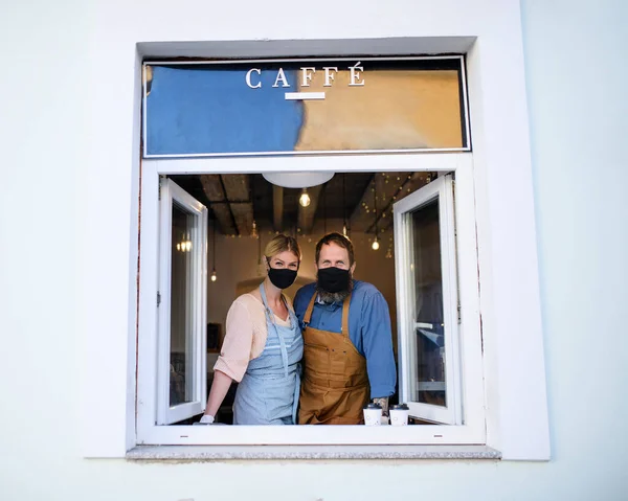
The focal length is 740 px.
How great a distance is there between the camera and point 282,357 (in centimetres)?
441

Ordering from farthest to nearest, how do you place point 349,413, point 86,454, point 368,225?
point 368,225 → point 349,413 → point 86,454

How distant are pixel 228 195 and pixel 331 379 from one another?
13.3 feet

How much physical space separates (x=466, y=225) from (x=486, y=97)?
598 mm

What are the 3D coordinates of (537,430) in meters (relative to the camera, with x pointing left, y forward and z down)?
(-0.97, 3.21, 0.78)

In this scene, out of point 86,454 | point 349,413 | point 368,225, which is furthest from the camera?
point 368,225

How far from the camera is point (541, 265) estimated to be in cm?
332

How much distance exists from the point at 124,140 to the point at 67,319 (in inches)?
33.5

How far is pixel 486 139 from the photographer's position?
3.37 metres

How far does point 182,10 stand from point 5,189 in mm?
1171

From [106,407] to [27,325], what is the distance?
0.53 metres

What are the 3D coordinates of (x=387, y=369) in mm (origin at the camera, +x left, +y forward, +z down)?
(-431, 4309, 697)

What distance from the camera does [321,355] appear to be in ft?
15.3

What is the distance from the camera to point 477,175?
11.4ft

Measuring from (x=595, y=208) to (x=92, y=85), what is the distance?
239cm

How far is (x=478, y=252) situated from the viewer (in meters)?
3.46

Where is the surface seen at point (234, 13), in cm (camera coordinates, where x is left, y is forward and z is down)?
(37, 345, -111)

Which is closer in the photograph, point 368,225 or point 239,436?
point 239,436

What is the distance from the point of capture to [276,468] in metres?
3.25

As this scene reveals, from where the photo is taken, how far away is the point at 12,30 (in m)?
3.51

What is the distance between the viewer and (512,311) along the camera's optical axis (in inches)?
128
